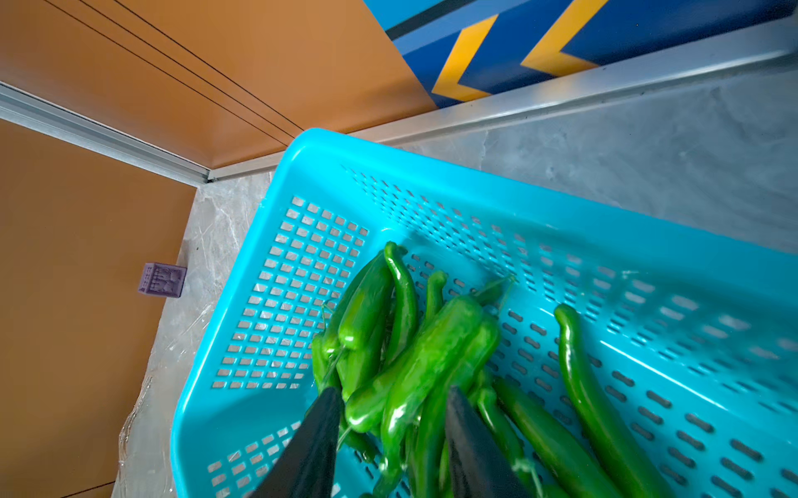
[request] Compute the left/right, up/down and forward/back components of the move to the small green pepper seen at [572, 465], in the hand frame. Give it in metres. Format: JSON Positive means right and down and forward.
[reply] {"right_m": 0.085, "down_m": 0.059, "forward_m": 0.013}
[request] Compute the left/right, up/down and forward/back components of the move to the teal basket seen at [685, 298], in the hand frame. Give it in metres. Format: JSON Positive means right and down and forward.
[reply] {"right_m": 0.088, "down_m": -0.037, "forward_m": 0.007}
